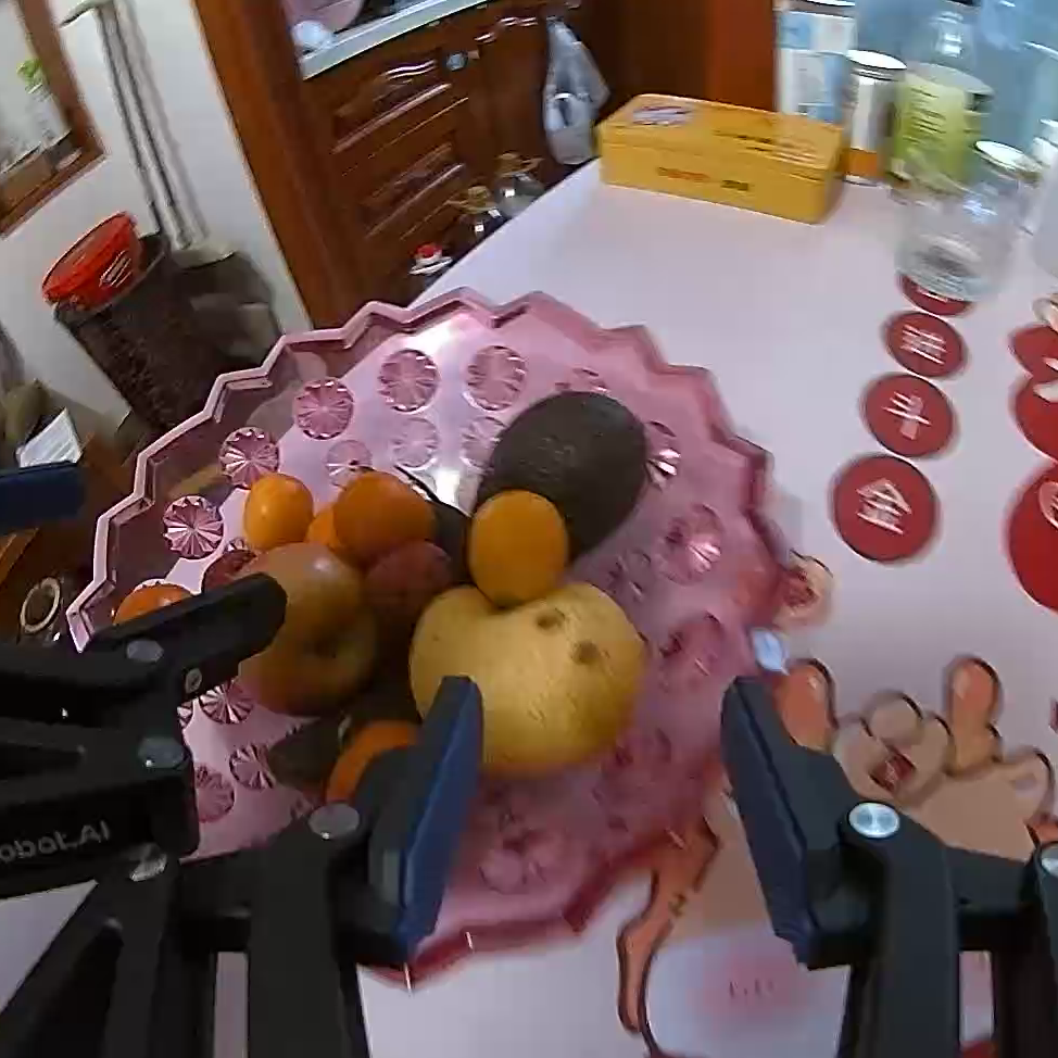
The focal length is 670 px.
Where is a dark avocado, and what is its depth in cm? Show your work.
Position in the image: (577, 451)
Edge pixels: (500, 434), (638, 497)
Size in pixels = √((638 − 500)² + (497 − 434)²) = 152 px
Real size ≈ 5.3 cm
Distance from the camera = focal length × real size ÷ size in pixels = 670 × 5.3 ÷ 152 = 23.4 cm
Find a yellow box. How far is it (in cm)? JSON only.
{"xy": [764, 161], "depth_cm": 41.4}
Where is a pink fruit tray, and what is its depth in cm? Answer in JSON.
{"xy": [414, 392], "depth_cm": 29.7}
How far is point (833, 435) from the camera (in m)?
0.32
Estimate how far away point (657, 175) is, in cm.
45.7
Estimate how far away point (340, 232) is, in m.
1.04
